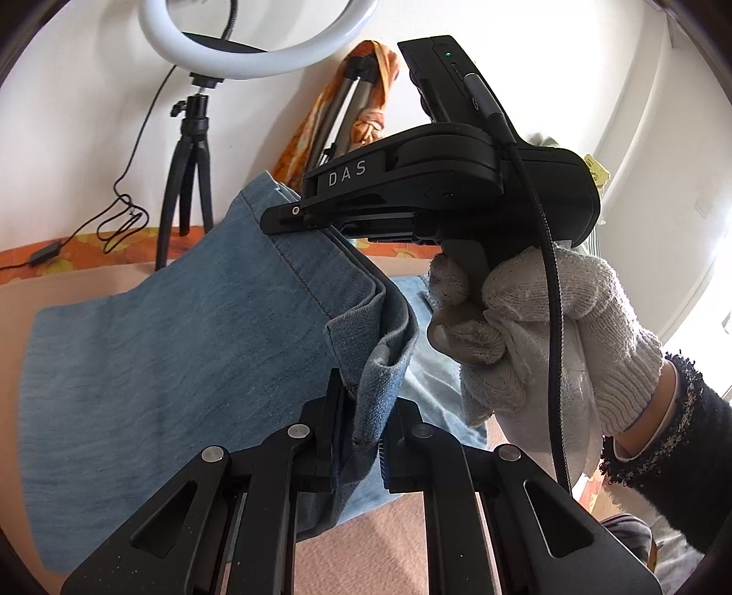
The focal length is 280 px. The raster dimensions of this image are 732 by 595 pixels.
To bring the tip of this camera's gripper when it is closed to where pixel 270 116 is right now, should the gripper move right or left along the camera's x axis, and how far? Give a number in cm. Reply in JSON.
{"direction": "left", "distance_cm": 13.0}

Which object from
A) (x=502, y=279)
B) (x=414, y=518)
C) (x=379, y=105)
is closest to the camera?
(x=502, y=279)

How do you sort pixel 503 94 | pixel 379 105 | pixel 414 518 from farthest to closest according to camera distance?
pixel 503 94 → pixel 379 105 → pixel 414 518

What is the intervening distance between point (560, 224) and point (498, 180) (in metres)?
0.035

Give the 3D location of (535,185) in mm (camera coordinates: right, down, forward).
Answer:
(64, -43, 83)

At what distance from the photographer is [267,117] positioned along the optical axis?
1.051 feet

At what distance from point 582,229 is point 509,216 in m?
0.034

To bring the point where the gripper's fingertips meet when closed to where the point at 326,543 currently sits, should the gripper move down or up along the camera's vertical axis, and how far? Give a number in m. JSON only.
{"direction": "down", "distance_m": 0.147}

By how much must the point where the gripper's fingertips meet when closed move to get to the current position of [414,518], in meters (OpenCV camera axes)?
(0.046, 0.155, 0.060)

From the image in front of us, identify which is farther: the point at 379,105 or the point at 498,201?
the point at 379,105

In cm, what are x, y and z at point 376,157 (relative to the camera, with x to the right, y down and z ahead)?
(0.5, -5.2, 9.0)

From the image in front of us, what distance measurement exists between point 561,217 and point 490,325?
0.173ft

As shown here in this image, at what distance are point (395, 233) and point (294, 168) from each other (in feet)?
0.947

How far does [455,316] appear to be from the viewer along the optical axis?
0.118 meters

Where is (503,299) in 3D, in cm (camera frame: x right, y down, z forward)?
(5.3, -0.1, 9.6)

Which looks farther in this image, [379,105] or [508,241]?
[379,105]

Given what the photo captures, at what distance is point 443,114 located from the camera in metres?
0.099

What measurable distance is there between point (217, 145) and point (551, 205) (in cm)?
40.4

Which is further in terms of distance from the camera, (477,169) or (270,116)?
(270,116)

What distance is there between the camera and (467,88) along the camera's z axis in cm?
9.1

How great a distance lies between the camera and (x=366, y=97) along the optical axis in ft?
0.946

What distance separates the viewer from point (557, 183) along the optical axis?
3.11 inches

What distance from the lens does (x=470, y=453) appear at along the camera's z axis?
6.9 cm

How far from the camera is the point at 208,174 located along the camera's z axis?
0.264 m

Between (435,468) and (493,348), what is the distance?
0.059 meters

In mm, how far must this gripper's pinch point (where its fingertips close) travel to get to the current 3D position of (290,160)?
342

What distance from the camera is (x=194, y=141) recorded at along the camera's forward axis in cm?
22.3
